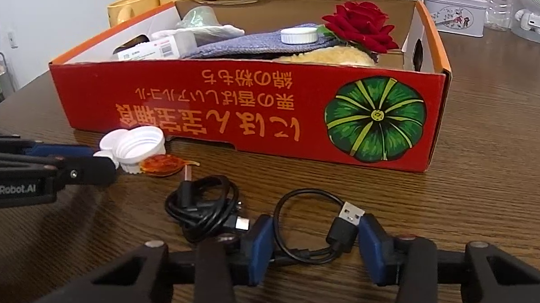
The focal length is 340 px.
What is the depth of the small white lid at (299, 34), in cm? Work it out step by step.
Real size ~ 2.8 cm
Edge pixels: (281, 36), (317, 34)
Apparent size = sqrt((317 - 281)**2 + (36 - 34)**2) = 36 px
Distance = focal length * real size / apparent size = 340 * 2.8 / 36 = 26.4 cm
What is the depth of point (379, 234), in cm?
10.9
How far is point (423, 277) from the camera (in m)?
0.07
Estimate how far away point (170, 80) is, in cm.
20.7
